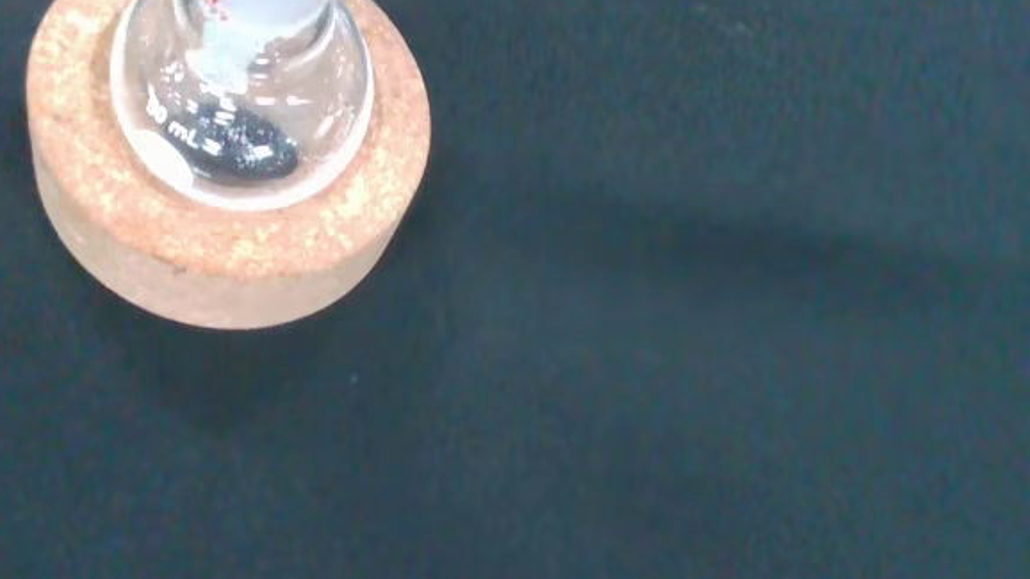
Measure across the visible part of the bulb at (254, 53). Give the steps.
Real size: about 4.8 cm
Edges: (111, 65), (365, 45)
Size in the image = sqrt((365 - 111)^2 + (65 - 45)^2) = 255 px
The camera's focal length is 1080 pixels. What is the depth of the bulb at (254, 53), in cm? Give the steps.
Distance = focal length * real size / size in the image = 1080 * 4.8 / 255 = 20.3 cm
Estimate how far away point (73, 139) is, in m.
0.204
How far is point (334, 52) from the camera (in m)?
0.207
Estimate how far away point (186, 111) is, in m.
0.203
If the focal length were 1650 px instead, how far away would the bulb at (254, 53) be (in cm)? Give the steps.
Distance = focal length * real size / size in the image = 1650 * 4.8 / 255 = 31.1 cm
